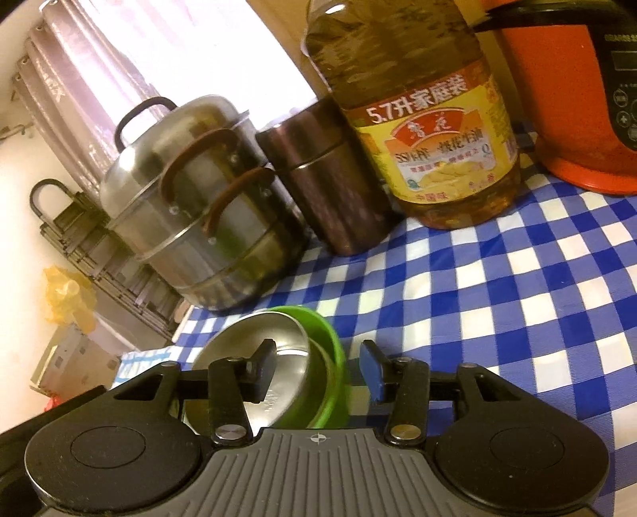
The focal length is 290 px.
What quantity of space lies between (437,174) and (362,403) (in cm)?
22.2

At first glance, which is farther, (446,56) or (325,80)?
(325,80)

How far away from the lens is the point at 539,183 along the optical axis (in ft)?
0.874

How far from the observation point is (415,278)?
0.298 metres

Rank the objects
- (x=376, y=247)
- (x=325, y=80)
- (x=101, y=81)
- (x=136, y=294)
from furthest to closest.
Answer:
(x=136, y=294)
(x=101, y=81)
(x=376, y=247)
(x=325, y=80)

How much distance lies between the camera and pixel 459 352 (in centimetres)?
21.4

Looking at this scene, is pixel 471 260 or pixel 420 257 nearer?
pixel 471 260

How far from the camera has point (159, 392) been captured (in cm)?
6.9

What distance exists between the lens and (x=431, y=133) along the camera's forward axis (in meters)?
0.230

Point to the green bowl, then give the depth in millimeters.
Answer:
(334, 356), 190 millimeters

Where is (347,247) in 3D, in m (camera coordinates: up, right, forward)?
(0.037, 0.040, 0.394)

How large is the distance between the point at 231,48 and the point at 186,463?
4.758ft

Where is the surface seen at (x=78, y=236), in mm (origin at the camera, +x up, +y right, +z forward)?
(275, -1694, 1590)

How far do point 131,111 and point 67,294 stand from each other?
1592 mm

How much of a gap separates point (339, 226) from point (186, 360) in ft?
1.004

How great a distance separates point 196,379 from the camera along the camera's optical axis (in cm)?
8.6

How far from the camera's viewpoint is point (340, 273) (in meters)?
0.381

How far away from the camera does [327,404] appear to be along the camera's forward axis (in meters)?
0.154
